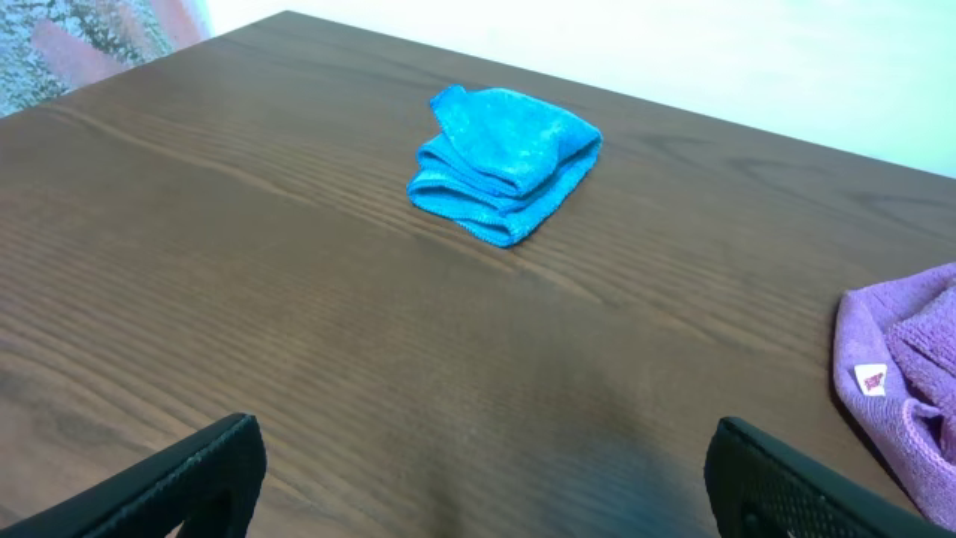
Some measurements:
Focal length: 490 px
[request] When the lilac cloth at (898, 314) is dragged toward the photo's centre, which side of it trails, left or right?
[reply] Right.
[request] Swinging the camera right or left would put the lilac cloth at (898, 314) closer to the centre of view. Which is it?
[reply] Right.
